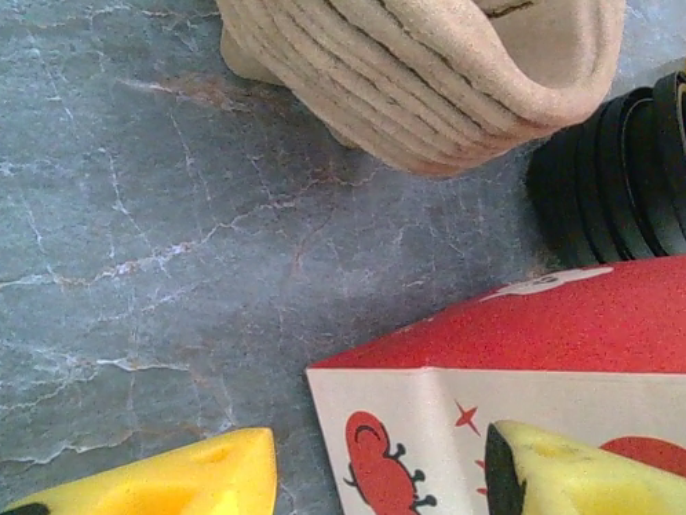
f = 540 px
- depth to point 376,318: 19.5 cm
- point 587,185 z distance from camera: 21.6 cm
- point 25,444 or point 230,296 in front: point 25,444
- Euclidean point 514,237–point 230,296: 13.9 cm
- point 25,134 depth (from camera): 14.2 cm
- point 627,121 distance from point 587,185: 3.1 cm
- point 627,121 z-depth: 21.5 cm
